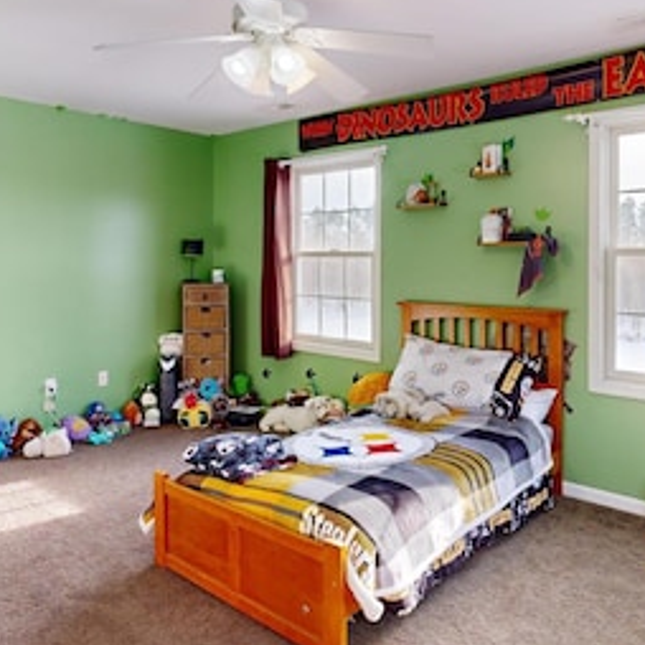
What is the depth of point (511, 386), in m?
3.500
